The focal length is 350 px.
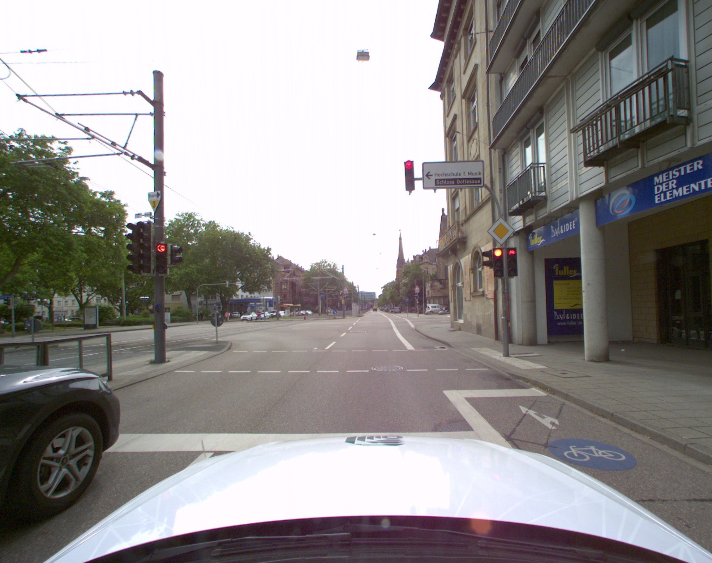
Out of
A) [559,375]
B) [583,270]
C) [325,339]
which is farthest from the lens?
[325,339]

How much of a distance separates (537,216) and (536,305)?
321 centimetres

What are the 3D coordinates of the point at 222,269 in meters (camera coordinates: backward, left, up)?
(-69.67, 25.95, 2.18)

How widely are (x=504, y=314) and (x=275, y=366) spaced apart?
27.3 ft

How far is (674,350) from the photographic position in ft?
29.4

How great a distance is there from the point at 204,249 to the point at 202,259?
333 cm

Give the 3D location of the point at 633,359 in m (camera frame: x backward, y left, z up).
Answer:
(-8.01, -6.62, -1.83)

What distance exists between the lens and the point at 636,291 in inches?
454

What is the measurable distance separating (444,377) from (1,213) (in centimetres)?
3707

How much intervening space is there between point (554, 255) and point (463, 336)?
525 centimetres

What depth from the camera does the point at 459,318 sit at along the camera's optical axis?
20688 millimetres

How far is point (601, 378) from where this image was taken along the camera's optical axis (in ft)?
20.0

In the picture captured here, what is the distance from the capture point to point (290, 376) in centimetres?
744

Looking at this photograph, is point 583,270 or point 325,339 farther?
point 325,339

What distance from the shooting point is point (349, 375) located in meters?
7.58

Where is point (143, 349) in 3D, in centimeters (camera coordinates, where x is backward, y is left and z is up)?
(-1388, 828, -264)

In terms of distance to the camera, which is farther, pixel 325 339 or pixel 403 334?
pixel 403 334

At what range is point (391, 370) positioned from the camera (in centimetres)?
795

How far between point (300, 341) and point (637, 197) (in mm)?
12758

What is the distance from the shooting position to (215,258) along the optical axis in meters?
78.4

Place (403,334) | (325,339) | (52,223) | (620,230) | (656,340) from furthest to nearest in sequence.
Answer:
1. (52,223)
2. (403,334)
3. (325,339)
4. (620,230)
5. (656,340)

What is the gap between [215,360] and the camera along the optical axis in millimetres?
10034

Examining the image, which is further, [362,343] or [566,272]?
[362,343]
